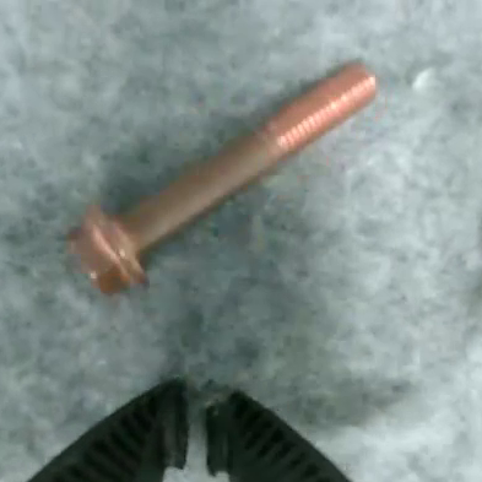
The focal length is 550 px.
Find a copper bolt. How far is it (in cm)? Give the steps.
Pixel: (110, 244)
Endpoints: (82, 263), (359, 110)
Size in pixels = sqrt((359 - 82)^2 + (263 - 110)^2) = 316 px
Physical size: about 6.6 cm
Distance = focal length * physical size / size in pixels = 550 * 6.6 / 316 = 11.5 cm
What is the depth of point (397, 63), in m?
0.122
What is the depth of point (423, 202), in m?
0.122
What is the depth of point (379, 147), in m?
0.121
